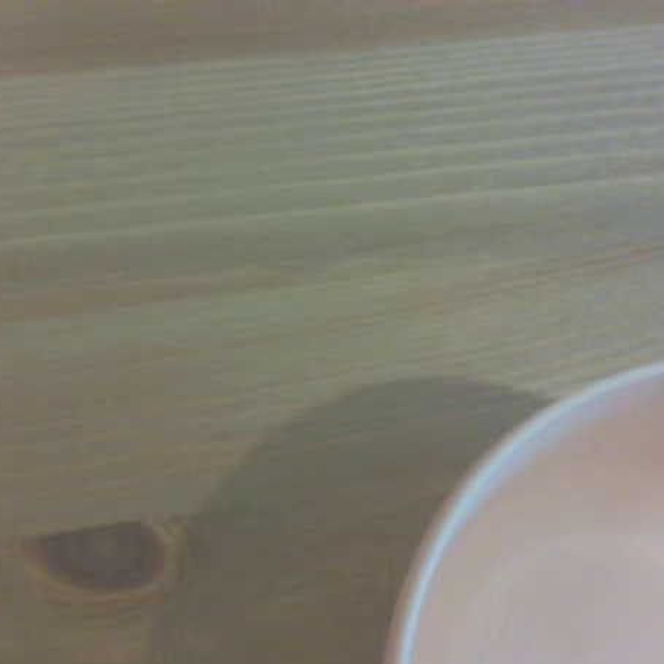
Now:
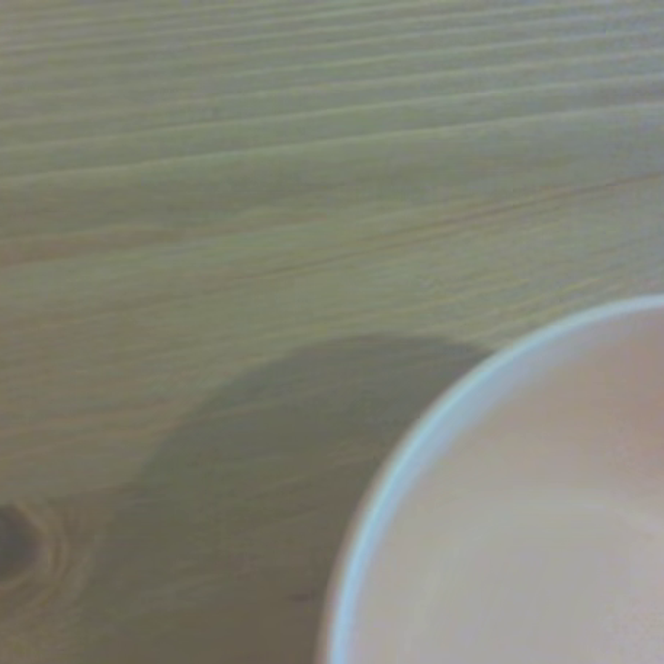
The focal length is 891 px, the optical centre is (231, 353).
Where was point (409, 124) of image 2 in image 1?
[496, 186]
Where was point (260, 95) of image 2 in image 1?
[362, 157]
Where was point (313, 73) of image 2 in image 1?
[410, 138]
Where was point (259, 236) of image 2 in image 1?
[360, 284]
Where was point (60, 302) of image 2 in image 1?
[183, 340]
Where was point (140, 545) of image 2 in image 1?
[253, 562]
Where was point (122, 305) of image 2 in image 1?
[238, 344]
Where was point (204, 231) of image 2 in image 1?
[311, 279]
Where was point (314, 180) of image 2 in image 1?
[410, 235]
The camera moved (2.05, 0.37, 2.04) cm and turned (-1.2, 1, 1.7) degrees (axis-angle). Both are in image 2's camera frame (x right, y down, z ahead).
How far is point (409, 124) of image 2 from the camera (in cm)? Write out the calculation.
In image 1: (496, 186)
Lens distortion: small
Corrected for the turn = (496, 186) rotated by (1.2, -1, -1.7) degrees = (475, 160)
Shift in x = 475 - 409 = 66 px
Pixels from centre = 475 - 231 = 244 px
Depth = (focal length × move right - pixels from centre × move ahead) / shift = (891 × 2.05 - 244 × 2.04) / 66 = (1826.55 - 497.76) / 66 = 1328.79 / 66 = 20.1 cm
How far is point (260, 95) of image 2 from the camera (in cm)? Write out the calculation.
In image 1: (362, 157)
Lens distortion: small
Corrected for the turn = (362, 157) rotated by (1.2, -1, -1.7) degrees = (341, 134)
Shift in x = 341 - 260 = 81 px
Pixels from centre = 341 - 231 = 110 px
Depth = (focal length × move right - pixels from centre × move ahead) / shift = (891 × 2.05 - 110 × 2.04) / 81 = (1826.55 - 224.4) / 81 = 1602.15 / 81 = 19.8 cm
